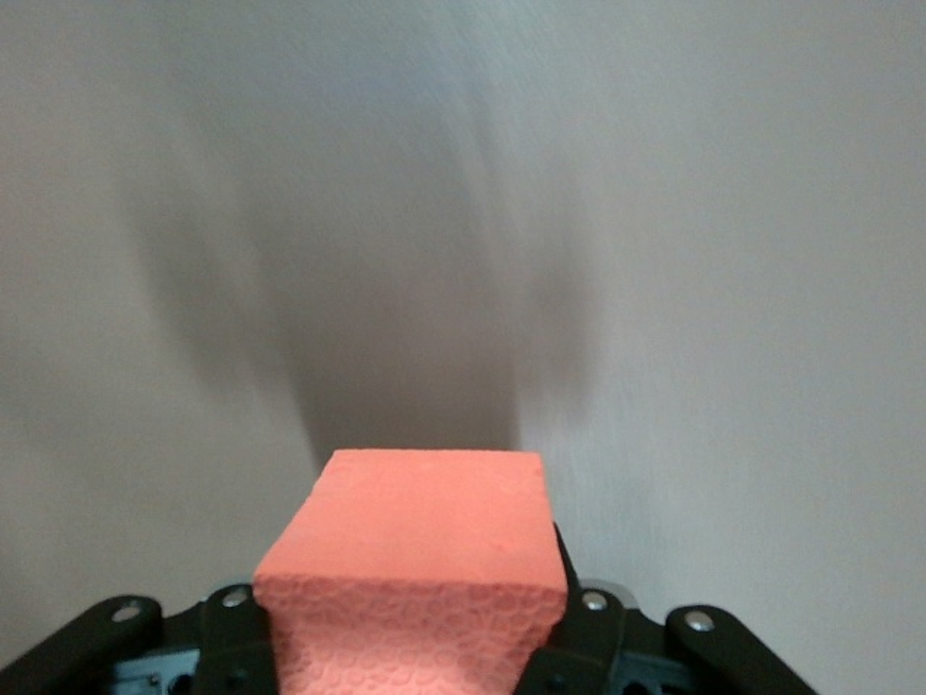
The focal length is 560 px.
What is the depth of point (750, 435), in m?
0.188
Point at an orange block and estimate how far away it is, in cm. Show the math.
Location: (413, 578)
Opposite edges: (256, 572), (563, 572)
Apparent size = 563 - 256 = 307 px
True size ≈ 5.9 cm
Depth = focal length · true size / apparent size = 560 · 5.9 / 307 = 10.8 cm
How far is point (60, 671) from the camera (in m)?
0.092
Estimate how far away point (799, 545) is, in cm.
19.5
